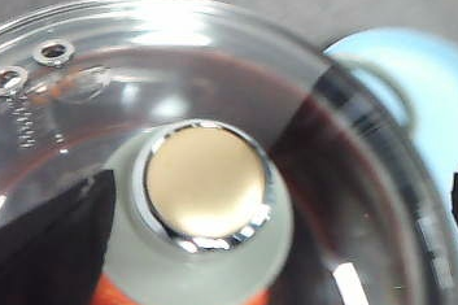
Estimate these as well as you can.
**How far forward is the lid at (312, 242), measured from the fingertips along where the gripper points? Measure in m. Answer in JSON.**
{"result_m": 0.134}

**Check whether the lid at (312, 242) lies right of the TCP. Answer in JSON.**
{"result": true}

